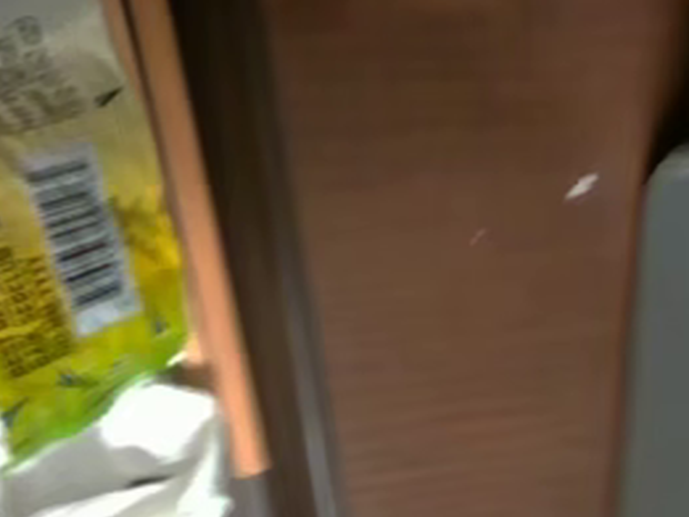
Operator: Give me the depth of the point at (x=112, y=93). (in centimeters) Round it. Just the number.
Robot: 16
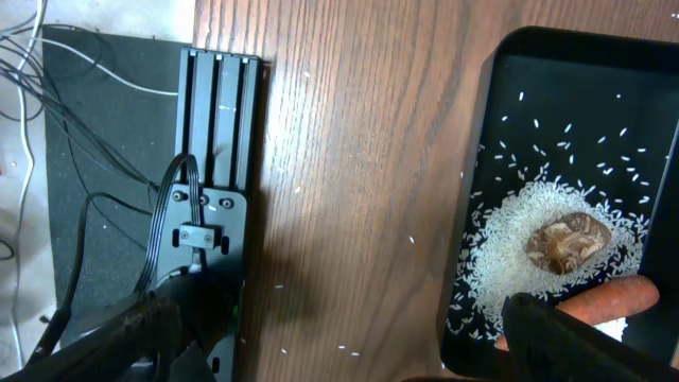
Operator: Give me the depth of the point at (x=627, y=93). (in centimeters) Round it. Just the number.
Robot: 27
